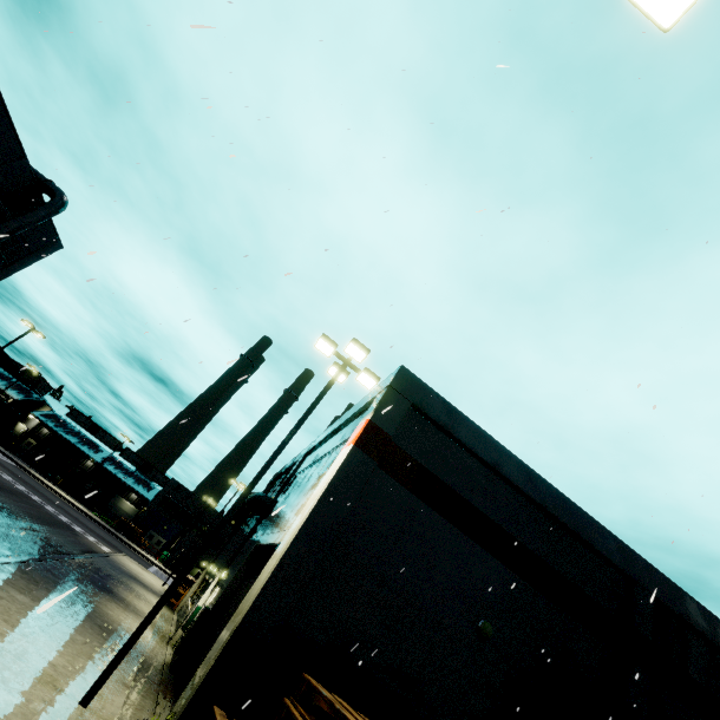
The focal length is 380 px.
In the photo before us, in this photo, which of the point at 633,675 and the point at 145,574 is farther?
the point at 145,574

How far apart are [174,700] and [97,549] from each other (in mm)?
23324

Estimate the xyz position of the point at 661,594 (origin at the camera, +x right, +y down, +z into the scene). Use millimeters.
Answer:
(10722, 8312, 13236)

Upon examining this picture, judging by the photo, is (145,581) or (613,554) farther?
(145,581)

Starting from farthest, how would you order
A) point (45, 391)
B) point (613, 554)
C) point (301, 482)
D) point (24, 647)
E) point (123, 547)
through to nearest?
point (45, 391)
point (123, 547)
point (301, 482)
point (613, 554)
point (24, 647)

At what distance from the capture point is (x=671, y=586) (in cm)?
1357

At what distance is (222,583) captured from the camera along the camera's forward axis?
1621cm

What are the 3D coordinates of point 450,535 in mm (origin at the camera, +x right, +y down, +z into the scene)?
(2772, 5335, 11434)

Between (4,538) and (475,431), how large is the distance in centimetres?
1864

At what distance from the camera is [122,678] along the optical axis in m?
9.55

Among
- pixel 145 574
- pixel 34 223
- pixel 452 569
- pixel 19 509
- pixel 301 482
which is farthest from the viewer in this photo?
pixel 145 574

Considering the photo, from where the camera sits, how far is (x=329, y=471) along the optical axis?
36.9 feet

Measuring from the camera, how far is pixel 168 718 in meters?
7.24

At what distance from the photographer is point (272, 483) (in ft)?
99.9

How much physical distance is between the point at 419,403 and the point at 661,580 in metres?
11.0

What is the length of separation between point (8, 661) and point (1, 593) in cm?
347

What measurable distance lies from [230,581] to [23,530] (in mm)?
11847

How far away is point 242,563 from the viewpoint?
15.2 metres

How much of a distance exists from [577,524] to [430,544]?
5.94 meters

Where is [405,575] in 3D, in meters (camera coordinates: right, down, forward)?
(1.28, 5.98, 10.43)

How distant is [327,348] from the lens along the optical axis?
1258 cm

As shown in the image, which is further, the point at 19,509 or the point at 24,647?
the point at 19,509

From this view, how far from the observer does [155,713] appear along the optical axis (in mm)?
9239
